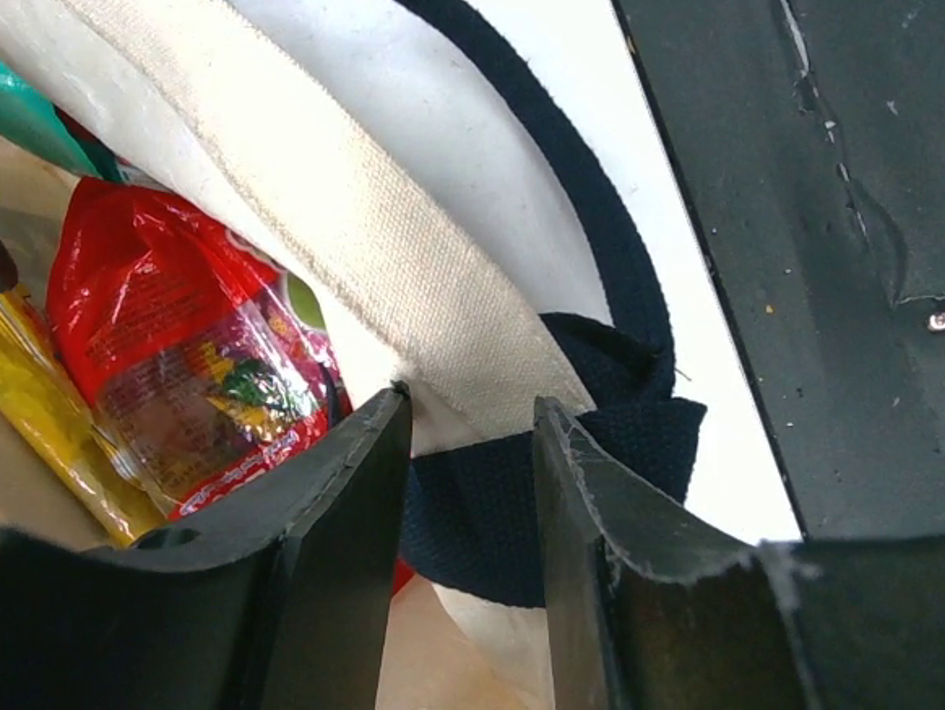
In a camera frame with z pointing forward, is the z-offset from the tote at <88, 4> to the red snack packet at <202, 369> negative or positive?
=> Positive.
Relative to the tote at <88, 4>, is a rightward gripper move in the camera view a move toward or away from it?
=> Away from.
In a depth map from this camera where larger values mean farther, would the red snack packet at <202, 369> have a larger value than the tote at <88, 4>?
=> Yes.
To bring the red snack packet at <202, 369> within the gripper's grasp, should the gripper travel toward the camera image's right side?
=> No.
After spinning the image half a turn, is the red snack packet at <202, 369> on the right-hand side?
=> Yes.
